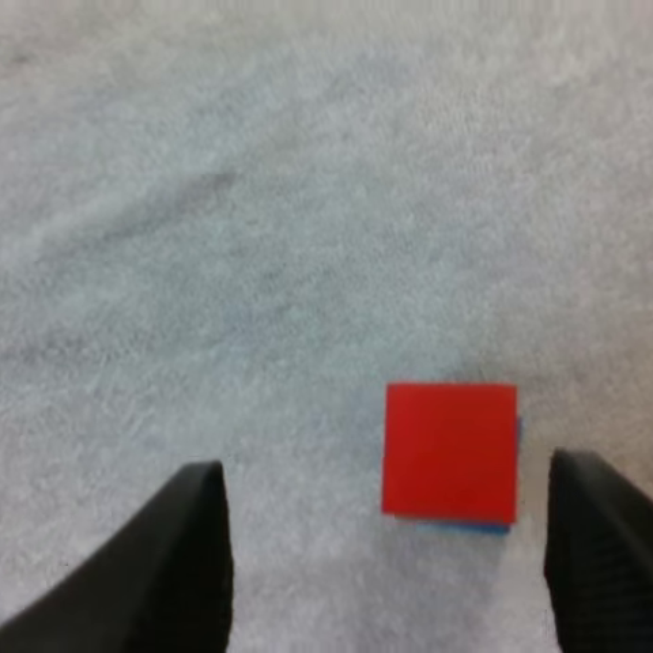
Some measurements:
**How wide must the gripper open to fit around the red cube?
(A) 82 millimeters (B) 39 millimeters**
B

